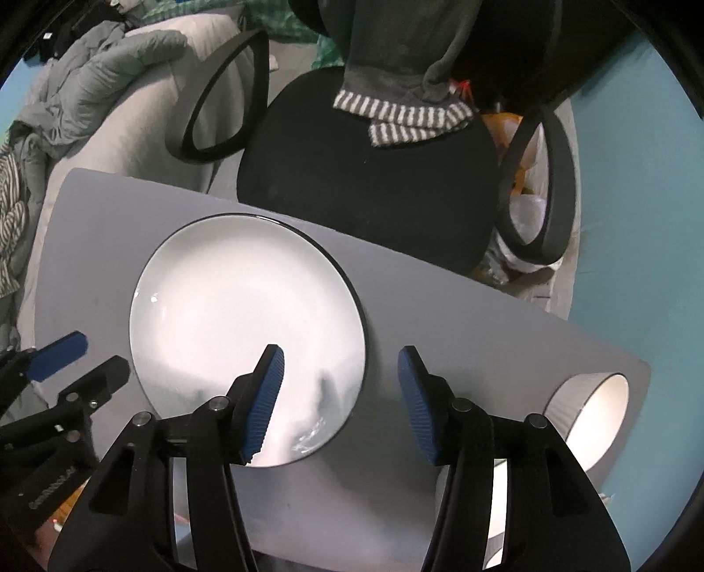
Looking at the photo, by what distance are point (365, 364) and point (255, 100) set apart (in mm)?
526

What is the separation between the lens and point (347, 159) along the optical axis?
0.435m

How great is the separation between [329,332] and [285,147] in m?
0.394

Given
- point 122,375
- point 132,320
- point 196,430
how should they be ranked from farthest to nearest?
point 132,320 > point 122,375 > point 196,430

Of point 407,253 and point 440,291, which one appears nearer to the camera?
point 440,291

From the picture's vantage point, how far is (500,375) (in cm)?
19.9

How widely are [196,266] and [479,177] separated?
47.1 cm

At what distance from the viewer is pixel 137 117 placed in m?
0.485

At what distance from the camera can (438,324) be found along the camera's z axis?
0.202 metres

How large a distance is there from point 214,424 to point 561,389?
0.962ft

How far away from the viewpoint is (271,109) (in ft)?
1.429

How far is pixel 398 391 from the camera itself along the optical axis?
0.662ft

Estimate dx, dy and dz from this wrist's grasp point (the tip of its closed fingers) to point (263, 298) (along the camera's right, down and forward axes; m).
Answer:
(-0.055, -0.027, 0.055)

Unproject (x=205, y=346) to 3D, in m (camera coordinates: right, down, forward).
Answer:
(-0.103, 0.047, 0.185)

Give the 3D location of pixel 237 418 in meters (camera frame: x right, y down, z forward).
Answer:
(-0.032, 0.041, 0.072)

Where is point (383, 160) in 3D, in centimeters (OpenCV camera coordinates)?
(7.3, -21.6, 43.4)

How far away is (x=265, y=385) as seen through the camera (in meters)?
0.094

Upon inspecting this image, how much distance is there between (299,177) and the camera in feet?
1.427

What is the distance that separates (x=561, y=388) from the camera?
19.1 cm

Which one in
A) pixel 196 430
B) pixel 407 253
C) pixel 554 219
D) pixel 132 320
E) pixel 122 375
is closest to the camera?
pixel 196 430

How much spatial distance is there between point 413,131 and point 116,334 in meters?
0.531

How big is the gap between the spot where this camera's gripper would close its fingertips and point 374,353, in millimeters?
79

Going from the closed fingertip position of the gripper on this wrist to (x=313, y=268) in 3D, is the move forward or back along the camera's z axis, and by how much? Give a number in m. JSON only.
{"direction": "forward", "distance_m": 0.033}

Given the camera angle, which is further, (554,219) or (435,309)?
(554,219)

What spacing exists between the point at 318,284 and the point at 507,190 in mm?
446

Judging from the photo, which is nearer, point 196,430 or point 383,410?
point 196,430

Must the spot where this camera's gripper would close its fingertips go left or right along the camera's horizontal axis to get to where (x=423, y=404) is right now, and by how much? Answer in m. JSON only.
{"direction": "right", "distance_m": 0.027}
